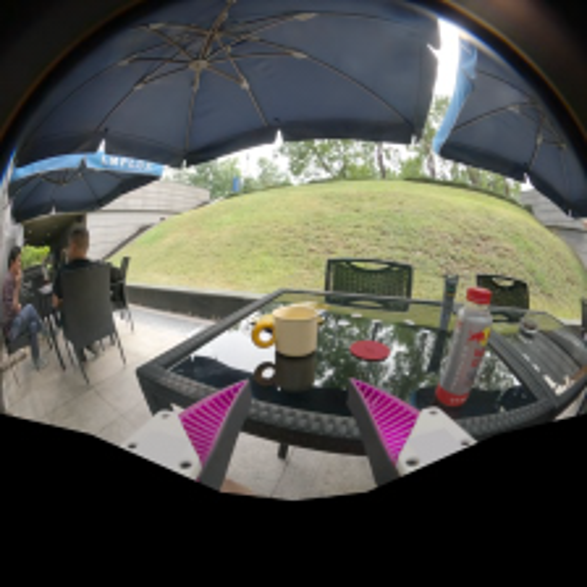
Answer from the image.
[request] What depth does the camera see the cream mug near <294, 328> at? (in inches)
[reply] 16.7
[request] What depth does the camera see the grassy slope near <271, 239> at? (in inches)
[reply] 154.3
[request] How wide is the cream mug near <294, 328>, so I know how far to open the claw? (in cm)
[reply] 12.0
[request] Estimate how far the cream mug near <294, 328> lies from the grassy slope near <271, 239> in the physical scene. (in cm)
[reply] 365.7
